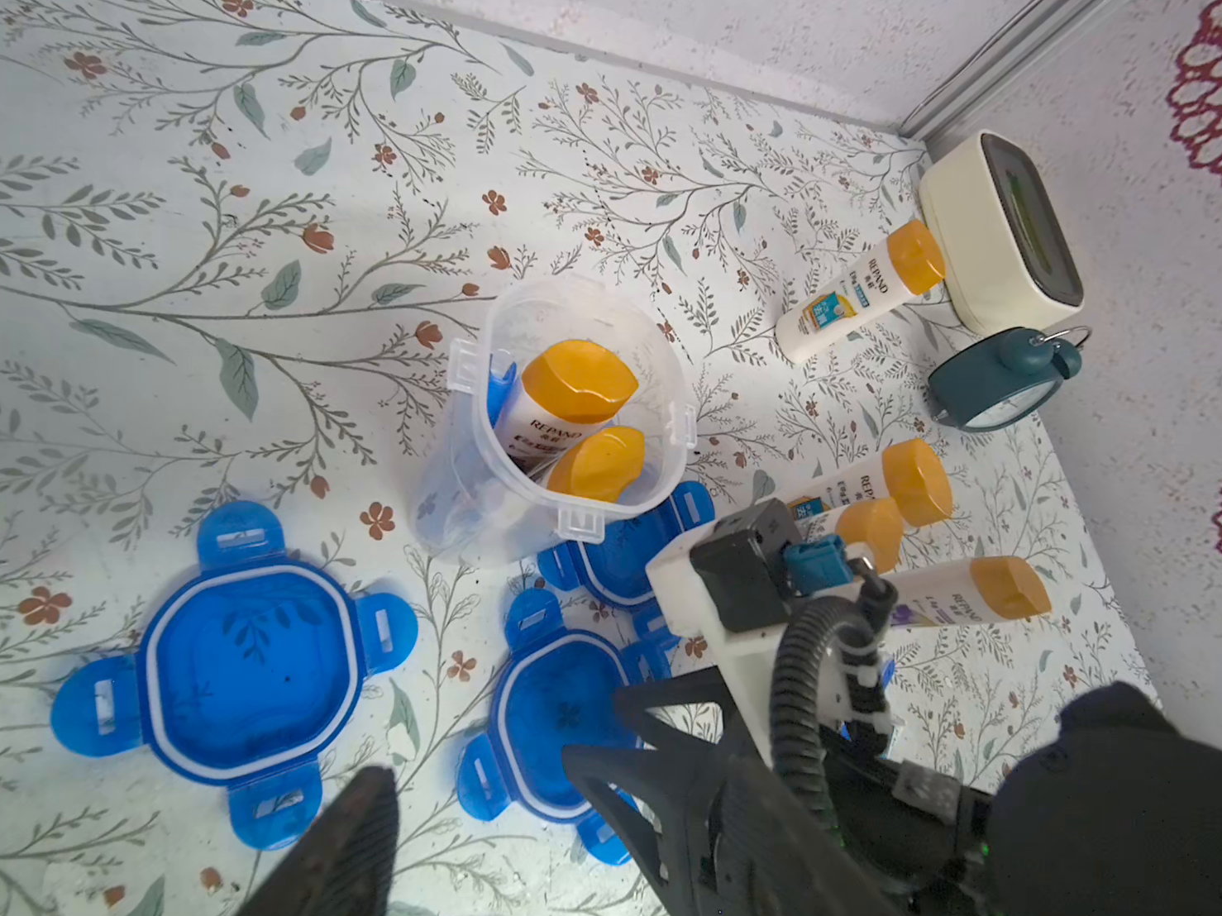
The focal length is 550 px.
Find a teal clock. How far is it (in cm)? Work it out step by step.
Pixel: (998, 380)
Opposite edges: (993, 335), (1031, 412)
Size in pixels = √((1031 − 993)² + (412 − 335)²) = 86 px
True size ≈ 7.8 cm
Distance from the camera = focal length × true size ÷ size in pixels = 550 × 7.8 ÷ 86 = 49.9 cm
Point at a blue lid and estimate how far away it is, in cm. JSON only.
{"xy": [607, 566], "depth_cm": 31.2}
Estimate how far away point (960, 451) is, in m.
0.529
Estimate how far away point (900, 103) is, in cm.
66.8
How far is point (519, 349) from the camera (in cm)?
20.6
